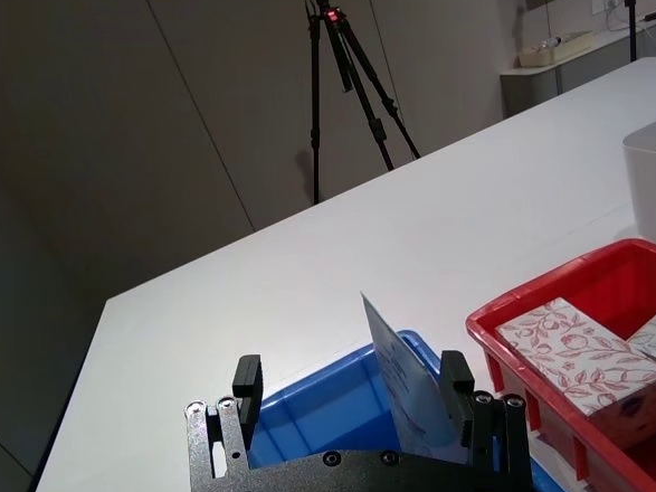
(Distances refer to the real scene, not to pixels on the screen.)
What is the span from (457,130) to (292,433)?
239.3 centimetres

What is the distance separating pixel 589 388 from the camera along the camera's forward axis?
0.290 meters

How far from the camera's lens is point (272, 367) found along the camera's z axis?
56.0cm

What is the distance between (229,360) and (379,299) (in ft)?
0.732

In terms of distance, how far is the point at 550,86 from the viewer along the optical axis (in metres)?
2.338

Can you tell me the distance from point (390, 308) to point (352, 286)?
0.278 feet

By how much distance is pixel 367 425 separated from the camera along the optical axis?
394 millimetres

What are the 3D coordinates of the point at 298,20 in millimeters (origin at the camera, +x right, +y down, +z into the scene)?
(-124, -965, 1900)

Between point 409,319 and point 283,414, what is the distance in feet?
0.731

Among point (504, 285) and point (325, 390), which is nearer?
point (325, 390)

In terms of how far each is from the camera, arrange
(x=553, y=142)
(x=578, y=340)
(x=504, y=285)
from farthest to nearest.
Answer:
(x=553, y=142), (x=504, y=285), (x=578, y=340)

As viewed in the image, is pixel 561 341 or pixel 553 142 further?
pixel 553 142

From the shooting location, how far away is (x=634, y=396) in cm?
28.4

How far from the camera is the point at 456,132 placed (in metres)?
2.495

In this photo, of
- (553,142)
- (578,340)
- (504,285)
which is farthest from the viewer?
(553,142)

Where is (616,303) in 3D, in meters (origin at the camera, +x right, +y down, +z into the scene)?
(0.277, 0.055, 0.414)

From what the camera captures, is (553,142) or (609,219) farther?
(553,142)

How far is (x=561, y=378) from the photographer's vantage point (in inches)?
11.95

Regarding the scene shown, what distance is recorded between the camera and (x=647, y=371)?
0.943 feet

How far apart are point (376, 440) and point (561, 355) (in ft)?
0.584

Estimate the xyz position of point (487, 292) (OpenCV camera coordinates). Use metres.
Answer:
(0.195, 0.057, 0.532)

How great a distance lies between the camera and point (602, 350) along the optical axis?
0.307 metres

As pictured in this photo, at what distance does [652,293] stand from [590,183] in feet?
1.043
